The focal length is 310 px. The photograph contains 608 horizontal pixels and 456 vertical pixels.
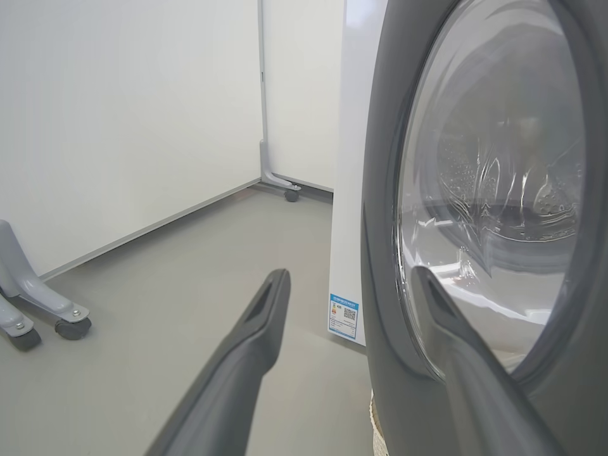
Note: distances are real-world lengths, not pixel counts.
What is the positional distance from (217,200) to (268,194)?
0.247 meters

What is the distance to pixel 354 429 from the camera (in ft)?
1.674

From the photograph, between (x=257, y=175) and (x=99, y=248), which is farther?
(x=257, y=175)

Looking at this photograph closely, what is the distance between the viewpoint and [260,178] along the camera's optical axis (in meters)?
1.394

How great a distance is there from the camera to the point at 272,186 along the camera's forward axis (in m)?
1.416

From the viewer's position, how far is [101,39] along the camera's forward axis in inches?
30.87

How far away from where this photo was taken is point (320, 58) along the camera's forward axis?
1090 millimetres

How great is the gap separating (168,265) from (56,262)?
0.246 meters

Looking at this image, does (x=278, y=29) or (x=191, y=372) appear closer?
(x=191, y=372)

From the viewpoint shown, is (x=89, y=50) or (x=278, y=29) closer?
(x=89, y=50)

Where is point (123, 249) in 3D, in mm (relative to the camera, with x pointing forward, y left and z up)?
(976, 525, -66)

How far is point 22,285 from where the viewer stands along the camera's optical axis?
27.17 inches

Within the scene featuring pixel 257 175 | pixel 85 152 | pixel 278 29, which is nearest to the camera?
pixel 85 152

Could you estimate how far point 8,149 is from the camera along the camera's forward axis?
689mm

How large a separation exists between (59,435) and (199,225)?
2.336ft

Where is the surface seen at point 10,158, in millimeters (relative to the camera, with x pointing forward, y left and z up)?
(694, 599, 143)

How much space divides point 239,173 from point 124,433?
0.941 meters

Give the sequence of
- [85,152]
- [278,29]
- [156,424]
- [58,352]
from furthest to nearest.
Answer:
[278,29] → [85,152] → [58,352] → [156,424]

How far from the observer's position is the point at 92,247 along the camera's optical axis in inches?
34.72

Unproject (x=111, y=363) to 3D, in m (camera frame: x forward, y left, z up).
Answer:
(0.629, 0.369, -0.262)

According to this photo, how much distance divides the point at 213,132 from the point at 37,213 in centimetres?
55.4

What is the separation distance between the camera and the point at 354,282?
573mm

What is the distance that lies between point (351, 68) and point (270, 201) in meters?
0.940
